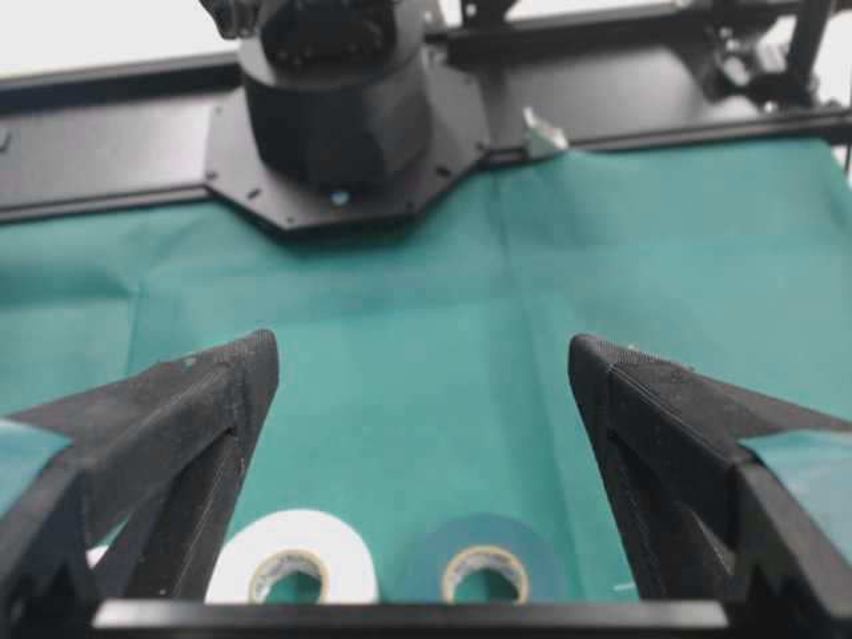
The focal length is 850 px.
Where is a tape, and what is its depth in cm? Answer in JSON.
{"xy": [481, 542], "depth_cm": 39.2}
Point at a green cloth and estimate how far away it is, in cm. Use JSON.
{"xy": [424, 412], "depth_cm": 47.0}
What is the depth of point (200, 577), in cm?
12.8
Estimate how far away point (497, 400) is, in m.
0.471
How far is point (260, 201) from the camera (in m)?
0.576
